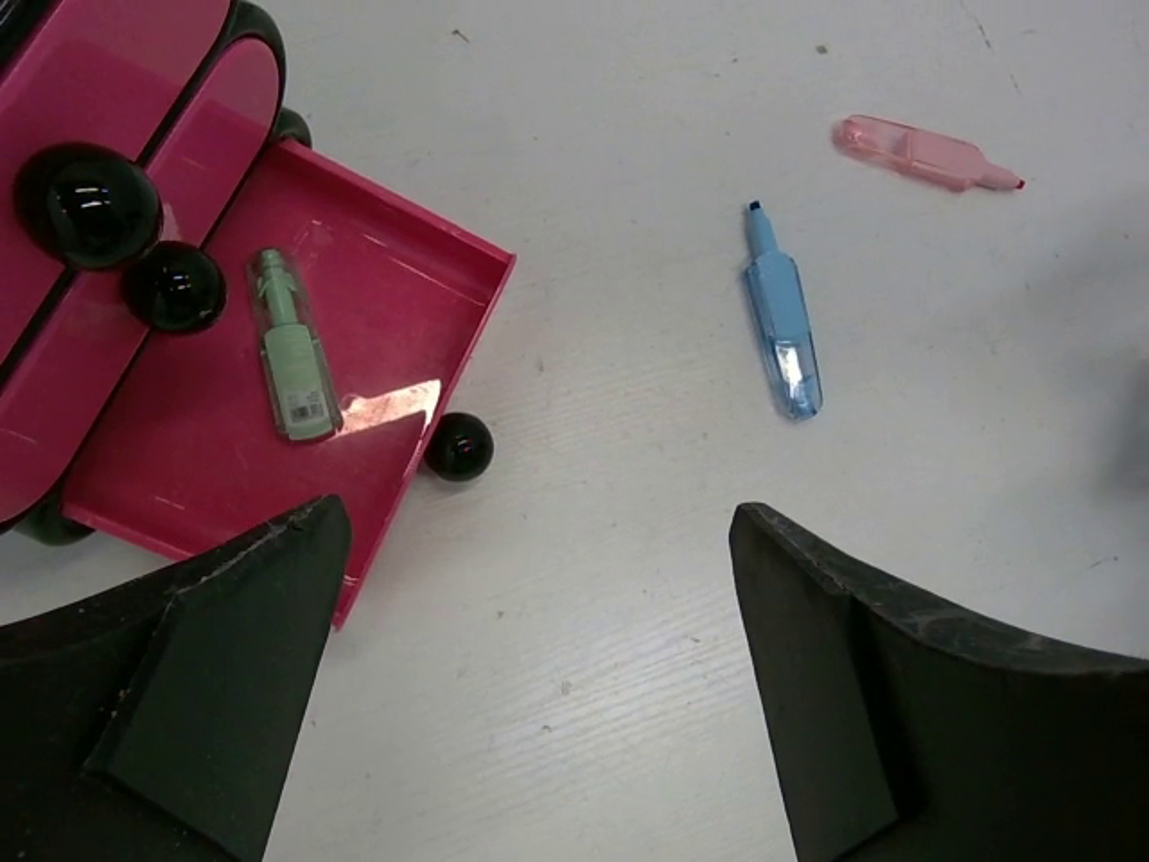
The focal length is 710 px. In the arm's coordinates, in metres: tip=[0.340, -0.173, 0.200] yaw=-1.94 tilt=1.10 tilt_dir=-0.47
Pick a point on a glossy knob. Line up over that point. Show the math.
Glossy knob: pixel (90, 211)
Spot straight below the gripper: (470, 552)
Gap right in the image ≈ -0.106 m
Gap up in the image ≈ 0.073 m
Image right, in the arm's axes = (cos(yaw), sin(yaw)) = (cos(-1.94), sin(-1.94)) = (-0.361, -0.933)
Image up, in the arm's axes = (-sin(yaw), cos(yaw)) = (0.933, -0.361)
Move = gap right × image right + gap up × image up = -0.106 × (-0.361, -0.933) + 0.073 × (0.933, -0.361) = (0.106, 0.073) m
New position = tip + move = (0.340, -0.173) + (0.106, 0.073) = (0.446, -0.100) m
Length of the move = √(0.106² + 0.073²) = 0.129 m
Lined up already (within 0.02 m)? 0.129 ≥ 0.02, so no
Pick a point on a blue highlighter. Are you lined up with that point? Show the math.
Blue highlighter: pixel (772, 277)
Spot straight below the gripper: (470, 552)
Gap right in the image ≈ 0.146 m
Gap up in the image ≈ 0.140 m
Image right, in the arm's axes = (cos(yaw), sin(yaw)) = (cos(-1.94), sin(-1.94)) = (-0.361, -0.933)
Image up, in the arm's axes = (-sin(yaw), cos(yaw)) = (0.933, -0.361)
Move = gap right × image right + gap up × image up = 0.146 × (-0.361, -0.933) + 0.140 × (0.933, -0.361) = (0.078, -0.187) m
New position = tip + move = (0.340, -0.173) + (0.078, -0.187) = (0.418, -0.360) m
Length of the move = √(0.078² + (-0.187)²) = 0.203 m
Lined up (within 0.02 m)? 0.203 ≥ 0.02, so no
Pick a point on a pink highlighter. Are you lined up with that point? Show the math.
Pink highlighter: pixel (930, 157)
Spot straight below the gripper: (470, 552)
Gap right in the image ≈ 0.248 m
Gap up in the image ≈ 0.221 m
Image right, in the arm's axes = (cos(yaw), sin(yaw)) = (cos(-1.94), sin(-1.94)) = (-0.361, -0.933)
Image up, in the arm's axes = (-sin(yaw), cos(yaw)) = (0.933, -0.361)
Move = gap right × image right + gap up × image up = 0.248 × (-0.361, -0.933) + 0.221 × (0.933, -0.361) = (0.117, -0.311) m
New position = tip + move = (0.340, -0.173) + (0.117, -0.311) = (0.457, -0.484) m
Length of the move = √(0.117² + (-0.311)²) = 0.332 m
Lined up (within 0.02 m)? 0.332 ≥ 0.02, so no
